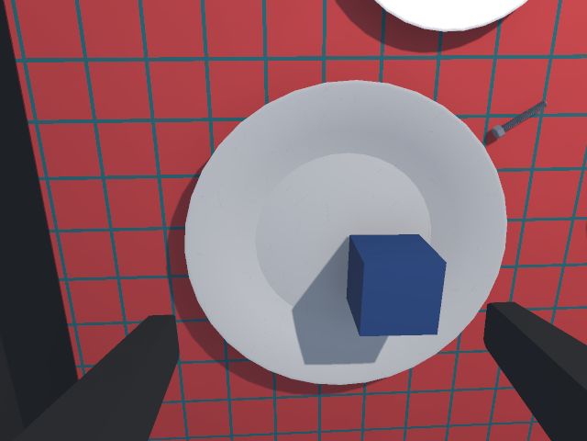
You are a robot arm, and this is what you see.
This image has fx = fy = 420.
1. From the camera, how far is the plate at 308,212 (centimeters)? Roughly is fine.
36 centimeters
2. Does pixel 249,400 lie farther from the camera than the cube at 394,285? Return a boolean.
true
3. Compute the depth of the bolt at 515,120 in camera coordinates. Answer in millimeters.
341 millimeters
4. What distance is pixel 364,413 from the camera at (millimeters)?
432 millimeters
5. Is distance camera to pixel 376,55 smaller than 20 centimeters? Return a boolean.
false
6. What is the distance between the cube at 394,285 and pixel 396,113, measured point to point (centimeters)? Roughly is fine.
13 centimeters
